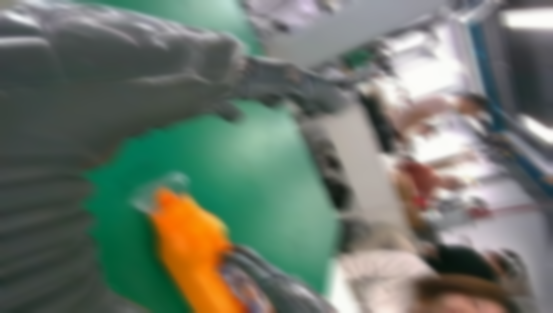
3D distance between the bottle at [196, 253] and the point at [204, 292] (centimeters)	4.5
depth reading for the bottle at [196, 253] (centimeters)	31.5
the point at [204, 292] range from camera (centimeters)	31.5
